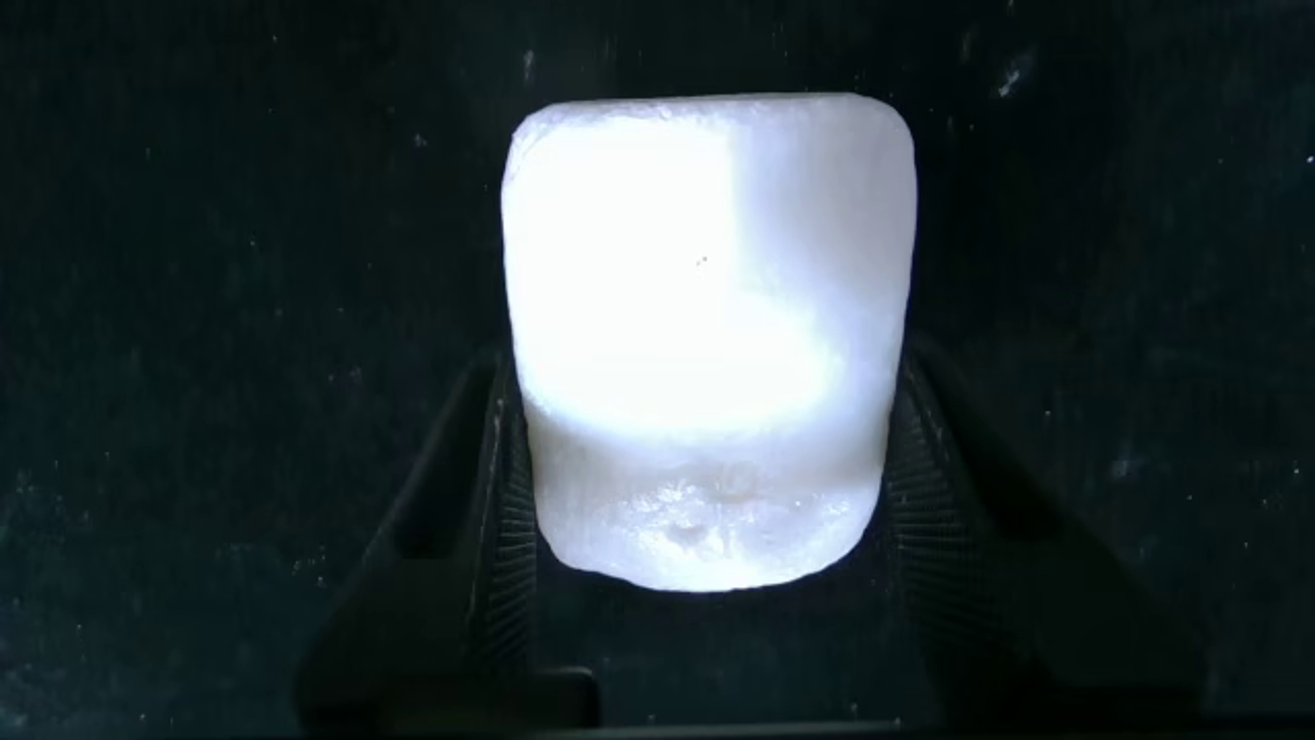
**Question:** Could you tell me the width of the white soap bar at x=709, y=214?
**Answer:** 6.1 cm

**Question:** Please report the distance between the lens and the white soap bar at x=709, y=214.
**Answer:** 9.3 cm

